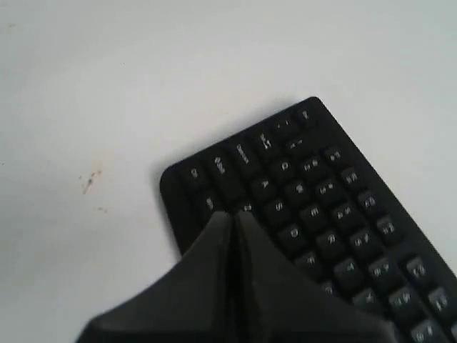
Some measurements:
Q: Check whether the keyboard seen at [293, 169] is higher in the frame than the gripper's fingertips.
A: Yes
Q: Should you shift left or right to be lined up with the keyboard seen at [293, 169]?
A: Right
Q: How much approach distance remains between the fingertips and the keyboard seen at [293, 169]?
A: 12.8 centimeters
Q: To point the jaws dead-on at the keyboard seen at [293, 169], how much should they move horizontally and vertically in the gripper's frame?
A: Right 4.6 centimeters, down 2.1 centimeters
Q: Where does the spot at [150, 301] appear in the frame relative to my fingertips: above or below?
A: Below
